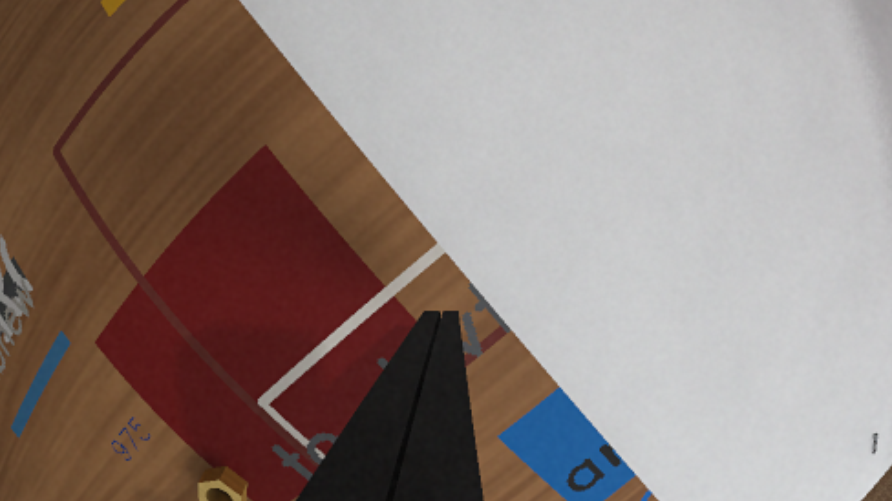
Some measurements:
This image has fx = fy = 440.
- gripper approach offset of the spot at pixel (375,53): 0.027 metres.
- the spot at pixel (434,145) offset from the fingertips along pointing direction: 0.027 metres.
- required lateral move for the nut: Left.
- the spot at pixel (375,53) side relative to gripper (left/right): Left.
- Up/down (gripper camera) from the gripper's centerline to the nut: Down.
- the spot at pixel (434,145) side-to-side offset from the jaws: Left by 0.004 metres.
